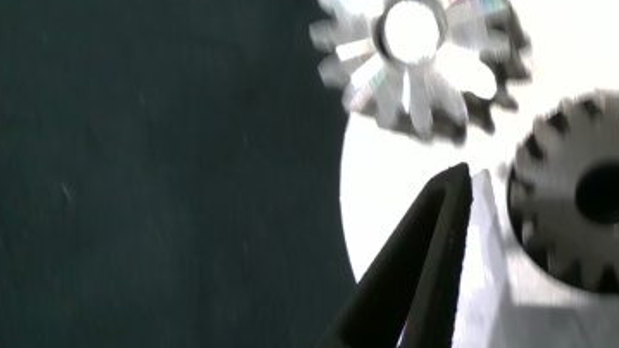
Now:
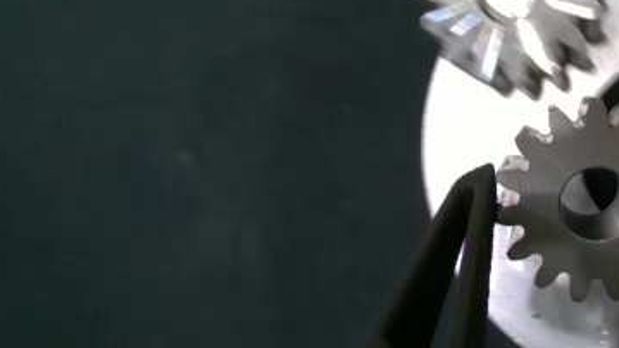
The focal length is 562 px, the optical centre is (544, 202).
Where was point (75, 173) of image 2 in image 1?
out of view
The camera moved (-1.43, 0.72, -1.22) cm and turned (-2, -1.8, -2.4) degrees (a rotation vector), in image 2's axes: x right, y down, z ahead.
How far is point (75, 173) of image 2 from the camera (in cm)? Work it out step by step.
In image 1: out of view, so can't triangulate
Estimated depth ≈ 17.6 cm
